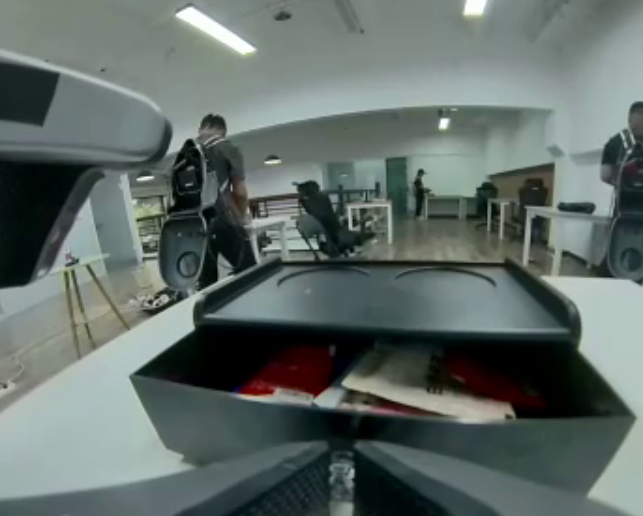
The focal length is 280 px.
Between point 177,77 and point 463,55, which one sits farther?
point 177,77

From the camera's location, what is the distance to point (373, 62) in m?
3.791

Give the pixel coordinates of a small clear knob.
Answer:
(338,473)

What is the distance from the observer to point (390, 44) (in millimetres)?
3637

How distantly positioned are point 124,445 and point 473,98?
462.2cm

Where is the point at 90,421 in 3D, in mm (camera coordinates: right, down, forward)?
(-199, 128, 180)

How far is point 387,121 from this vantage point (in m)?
5.632

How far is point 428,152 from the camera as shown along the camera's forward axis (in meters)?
5.586

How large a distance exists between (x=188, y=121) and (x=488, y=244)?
18.591 ft

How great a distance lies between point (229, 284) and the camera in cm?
22.3

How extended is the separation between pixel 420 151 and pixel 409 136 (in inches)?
15.31

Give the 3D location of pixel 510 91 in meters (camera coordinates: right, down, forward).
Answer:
(2.517, -2.397, 3.224)

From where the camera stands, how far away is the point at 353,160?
6068 mm

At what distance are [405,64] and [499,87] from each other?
4.382ft

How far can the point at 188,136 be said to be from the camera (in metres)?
4.982

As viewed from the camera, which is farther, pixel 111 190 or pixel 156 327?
pixel 111 190

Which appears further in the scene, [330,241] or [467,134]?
[467,134]

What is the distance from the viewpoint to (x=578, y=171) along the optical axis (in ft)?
9.378
